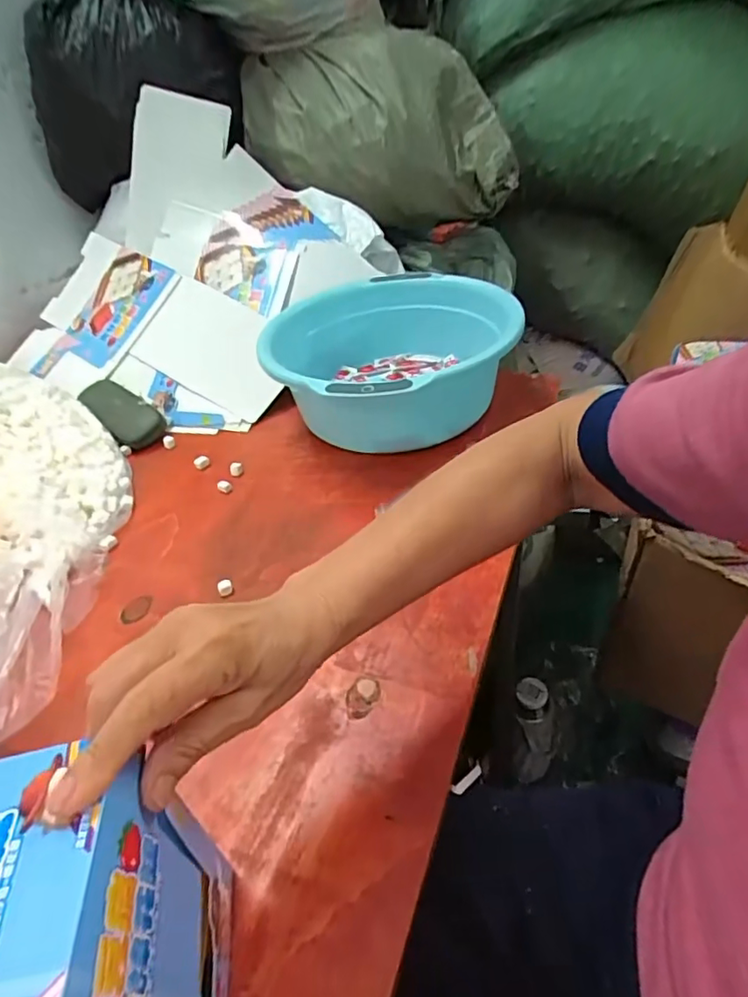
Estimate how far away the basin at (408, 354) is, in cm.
67.5
